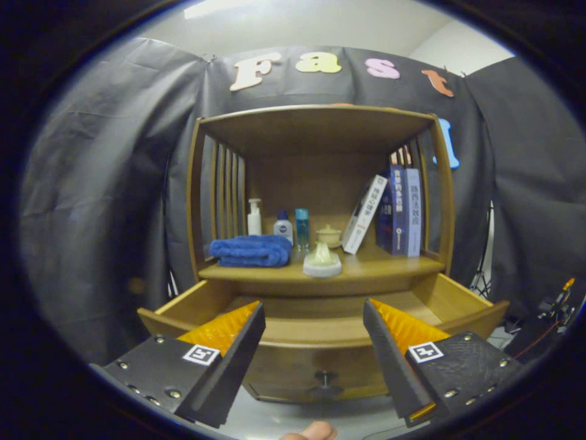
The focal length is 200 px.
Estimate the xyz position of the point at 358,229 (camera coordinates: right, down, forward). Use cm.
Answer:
(17.2, 2.8, 51.2)

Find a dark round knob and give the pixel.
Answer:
(325,381)

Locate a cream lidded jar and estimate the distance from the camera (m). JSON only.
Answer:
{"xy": [328, 234], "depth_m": 0.580}

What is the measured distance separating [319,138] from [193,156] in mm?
344

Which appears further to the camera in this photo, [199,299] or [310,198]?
[310,198]

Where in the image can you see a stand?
(552, 305)

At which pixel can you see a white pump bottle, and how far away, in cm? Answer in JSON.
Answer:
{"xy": [254, 217], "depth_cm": 63.8}

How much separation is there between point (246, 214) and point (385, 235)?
0.472m

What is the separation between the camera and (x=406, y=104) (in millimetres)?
719

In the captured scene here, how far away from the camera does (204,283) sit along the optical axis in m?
0.366

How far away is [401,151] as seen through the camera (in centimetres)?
56.8

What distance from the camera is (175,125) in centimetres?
70.9

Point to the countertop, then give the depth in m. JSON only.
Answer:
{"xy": [373, 266], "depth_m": 0.385}

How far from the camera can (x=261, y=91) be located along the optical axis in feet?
2.625

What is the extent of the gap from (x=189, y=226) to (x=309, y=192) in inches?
17.55

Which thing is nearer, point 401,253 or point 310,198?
point 401,253

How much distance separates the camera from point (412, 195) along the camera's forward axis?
0.431 m

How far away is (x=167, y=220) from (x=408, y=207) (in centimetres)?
85.0

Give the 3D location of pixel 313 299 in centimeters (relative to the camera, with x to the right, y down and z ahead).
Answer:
(4.7, 22.9, 46.4)

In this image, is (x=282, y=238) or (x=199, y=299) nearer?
(x=199, y=299)

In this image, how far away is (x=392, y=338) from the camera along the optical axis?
0.074 metres

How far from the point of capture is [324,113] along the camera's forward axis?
0.376 m

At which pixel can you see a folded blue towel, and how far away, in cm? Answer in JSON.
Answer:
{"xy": [251, 250], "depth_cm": 41.9}
